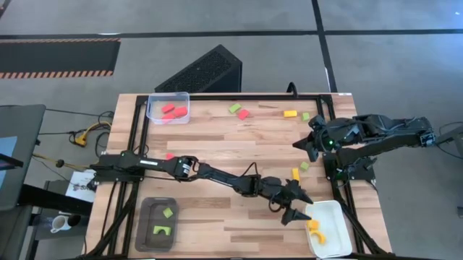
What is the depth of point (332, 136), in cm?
70.4
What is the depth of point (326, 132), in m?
0.711
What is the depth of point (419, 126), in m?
0.681
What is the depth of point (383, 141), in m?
0.831
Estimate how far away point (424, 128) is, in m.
0.680
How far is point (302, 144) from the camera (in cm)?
77.3
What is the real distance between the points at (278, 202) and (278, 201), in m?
0.007
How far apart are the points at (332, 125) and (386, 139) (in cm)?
33.6
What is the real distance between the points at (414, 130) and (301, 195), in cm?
42.1
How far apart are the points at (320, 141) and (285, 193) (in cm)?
22.6
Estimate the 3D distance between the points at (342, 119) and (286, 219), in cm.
38.1
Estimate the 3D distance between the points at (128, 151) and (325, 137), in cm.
74.4
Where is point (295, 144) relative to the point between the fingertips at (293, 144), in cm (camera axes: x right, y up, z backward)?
0.3, 0.4, 1.6
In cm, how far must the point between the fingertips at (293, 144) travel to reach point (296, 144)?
2.2
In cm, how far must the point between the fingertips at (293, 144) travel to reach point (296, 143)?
2.4
